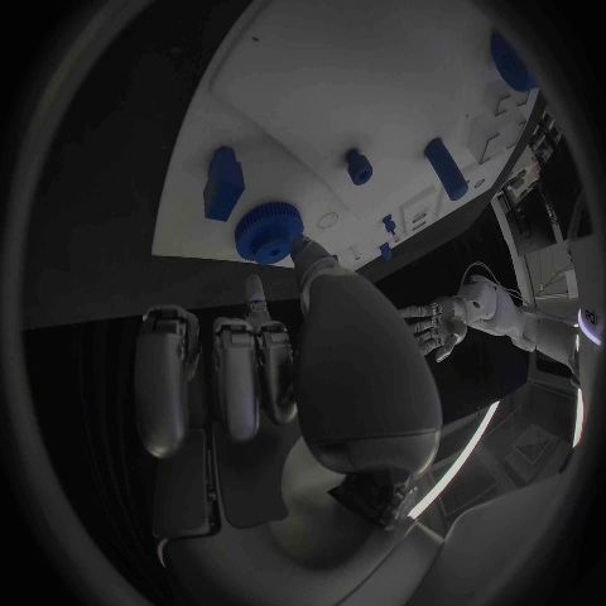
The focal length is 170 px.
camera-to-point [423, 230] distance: 30 cm.
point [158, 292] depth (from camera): 16 cm.
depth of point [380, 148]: 8 cm.
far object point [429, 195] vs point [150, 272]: Point [429, 195].
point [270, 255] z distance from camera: 14 cm.
